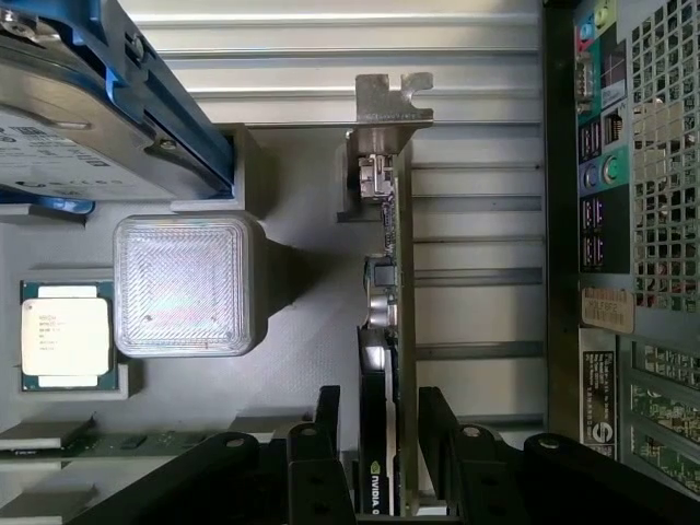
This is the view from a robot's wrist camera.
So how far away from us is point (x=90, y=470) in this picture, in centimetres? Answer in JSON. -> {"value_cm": 22.1}
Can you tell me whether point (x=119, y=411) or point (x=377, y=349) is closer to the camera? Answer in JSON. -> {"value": "point (x=377, y=349)"}
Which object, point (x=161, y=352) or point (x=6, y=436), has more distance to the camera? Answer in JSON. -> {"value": "point (x=6, y=436)"}
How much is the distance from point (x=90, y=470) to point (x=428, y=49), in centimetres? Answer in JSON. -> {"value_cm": 28.3}
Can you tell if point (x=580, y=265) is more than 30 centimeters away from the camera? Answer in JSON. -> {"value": false}
